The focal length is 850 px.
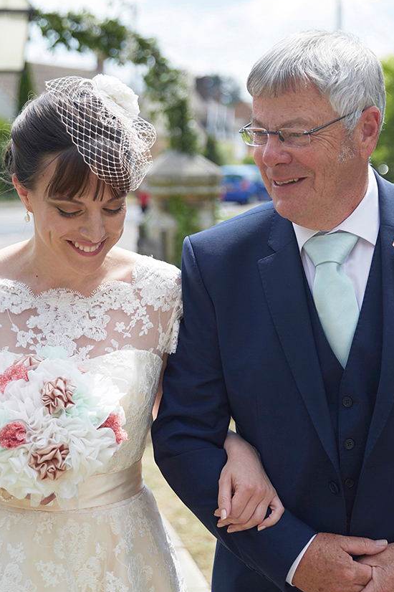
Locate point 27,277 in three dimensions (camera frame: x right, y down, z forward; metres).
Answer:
(-0.48, -0.05, 2.41)

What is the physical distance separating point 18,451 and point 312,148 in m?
1.01

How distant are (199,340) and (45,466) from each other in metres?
0.54

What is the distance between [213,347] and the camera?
7.31ft

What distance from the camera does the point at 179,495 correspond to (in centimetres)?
224

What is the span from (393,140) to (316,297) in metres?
34.6

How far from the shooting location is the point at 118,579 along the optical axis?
225 cm

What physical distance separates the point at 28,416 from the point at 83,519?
44cm

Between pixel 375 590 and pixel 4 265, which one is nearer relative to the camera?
pixel 375 590

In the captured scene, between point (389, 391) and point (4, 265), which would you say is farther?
point (4, 265)

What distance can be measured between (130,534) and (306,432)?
1.94 feet

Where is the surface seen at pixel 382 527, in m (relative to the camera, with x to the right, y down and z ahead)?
(0.46, 0.58, 2.13)

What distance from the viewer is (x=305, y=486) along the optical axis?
2.13 m

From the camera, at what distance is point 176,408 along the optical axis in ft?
7.25

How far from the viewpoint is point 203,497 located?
83.1 inches

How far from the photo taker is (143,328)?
236 centimetres

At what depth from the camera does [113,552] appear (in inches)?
89.6

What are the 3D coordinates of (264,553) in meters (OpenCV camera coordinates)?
(0.16, 0.63, 2.08)

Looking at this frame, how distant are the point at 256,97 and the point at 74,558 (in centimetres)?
129

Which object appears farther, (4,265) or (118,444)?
(4,265)

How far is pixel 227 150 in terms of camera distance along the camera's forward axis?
60.5 meters
